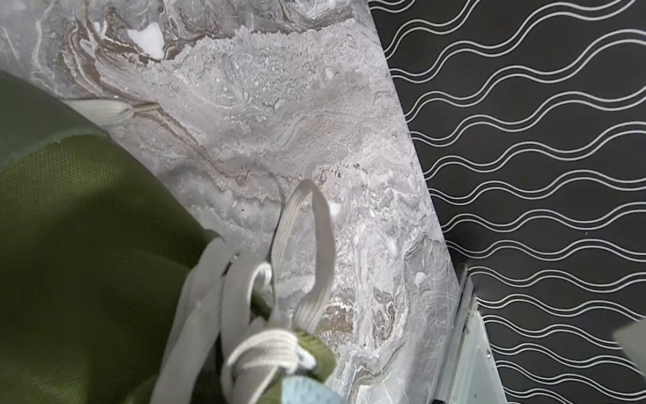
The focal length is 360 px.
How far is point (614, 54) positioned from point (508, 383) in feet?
1.522

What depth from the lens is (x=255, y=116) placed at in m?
0.241

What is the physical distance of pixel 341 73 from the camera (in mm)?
345

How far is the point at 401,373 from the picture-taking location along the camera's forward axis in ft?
1.202

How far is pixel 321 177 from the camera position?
0.296 meters

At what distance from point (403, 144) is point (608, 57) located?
0.184m

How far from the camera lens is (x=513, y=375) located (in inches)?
24.76

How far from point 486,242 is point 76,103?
52.0 centimetres

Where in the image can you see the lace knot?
[268, 352]

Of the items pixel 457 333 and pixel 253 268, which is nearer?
pixel 253 268

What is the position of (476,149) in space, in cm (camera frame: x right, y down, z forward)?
(17.6, -5.9, 49.1)

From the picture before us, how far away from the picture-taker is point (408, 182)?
0.441 meters

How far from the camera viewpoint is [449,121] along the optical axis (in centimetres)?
48.9

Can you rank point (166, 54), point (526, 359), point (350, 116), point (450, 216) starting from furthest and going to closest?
point (526, 359) > point (450, 216) > point (350, 116) > point (166, 54)

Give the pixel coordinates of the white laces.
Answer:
(239, 314)

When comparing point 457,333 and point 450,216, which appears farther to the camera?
point 450,216

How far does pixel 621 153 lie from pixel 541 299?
0.201m

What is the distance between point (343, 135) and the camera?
1.099 feet

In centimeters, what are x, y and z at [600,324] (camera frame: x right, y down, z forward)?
(33.2, 14.4, 52.7)
